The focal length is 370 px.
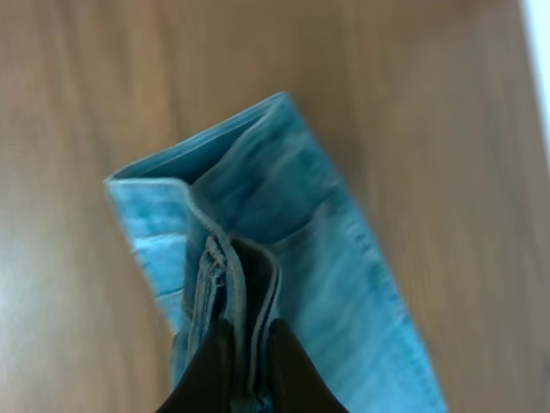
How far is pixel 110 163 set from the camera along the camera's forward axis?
0.875 ft

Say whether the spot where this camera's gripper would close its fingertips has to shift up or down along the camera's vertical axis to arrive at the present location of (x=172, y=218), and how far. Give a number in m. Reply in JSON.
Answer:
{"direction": "up", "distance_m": 0.025}

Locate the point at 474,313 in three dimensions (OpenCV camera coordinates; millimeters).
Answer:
(237, 128, 456)

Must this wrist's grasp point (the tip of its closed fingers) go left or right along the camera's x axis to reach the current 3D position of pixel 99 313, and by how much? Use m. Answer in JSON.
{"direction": "left", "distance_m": 0.118}

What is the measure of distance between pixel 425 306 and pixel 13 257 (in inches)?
15.35

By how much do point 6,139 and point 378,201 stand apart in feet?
1.076

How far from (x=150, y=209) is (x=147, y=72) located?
0.352 feet

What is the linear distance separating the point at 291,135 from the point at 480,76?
0.311 m

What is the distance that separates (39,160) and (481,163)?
0.484m

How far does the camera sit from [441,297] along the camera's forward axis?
42.9 centimetres

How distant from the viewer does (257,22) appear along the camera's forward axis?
337mm

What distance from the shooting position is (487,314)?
467 millimetres

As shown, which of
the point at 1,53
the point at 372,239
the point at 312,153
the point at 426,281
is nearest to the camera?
the point at 1,53

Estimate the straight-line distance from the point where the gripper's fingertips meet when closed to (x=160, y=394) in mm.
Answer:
222

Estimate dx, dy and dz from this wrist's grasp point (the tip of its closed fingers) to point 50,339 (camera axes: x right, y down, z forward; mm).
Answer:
(-144, 56, 145)

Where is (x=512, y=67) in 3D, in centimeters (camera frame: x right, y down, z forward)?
(32.8, -19.3, 53.2)

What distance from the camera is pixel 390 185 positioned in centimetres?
40.2

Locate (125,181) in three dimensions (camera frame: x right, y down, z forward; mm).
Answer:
(-110, -18, 267)

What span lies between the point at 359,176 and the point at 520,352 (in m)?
0.337

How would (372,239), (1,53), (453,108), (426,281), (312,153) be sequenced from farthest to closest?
1. (453,108)
2. (426,281)
3. (372,239)
4. (312,153)
5. (1,53)

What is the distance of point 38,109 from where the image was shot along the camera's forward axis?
246mm

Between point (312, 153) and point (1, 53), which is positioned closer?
point (1, 53)

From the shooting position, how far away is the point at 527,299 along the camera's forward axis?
509mm

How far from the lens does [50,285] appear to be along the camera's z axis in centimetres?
24.2

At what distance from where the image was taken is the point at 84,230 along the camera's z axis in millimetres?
255

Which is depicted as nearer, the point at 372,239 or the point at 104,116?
the point at 104,116
